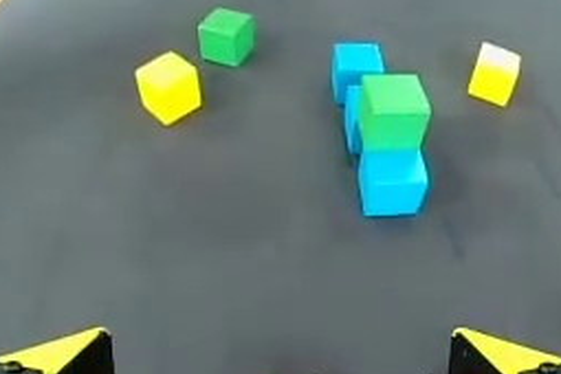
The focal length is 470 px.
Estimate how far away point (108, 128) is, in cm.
29.5
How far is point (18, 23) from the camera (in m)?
0.388
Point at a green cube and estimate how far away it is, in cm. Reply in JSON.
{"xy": [227, 34], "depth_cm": 31.4}
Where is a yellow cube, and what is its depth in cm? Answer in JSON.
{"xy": [168, 84], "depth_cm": 27.8}
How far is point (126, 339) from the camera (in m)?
0.206
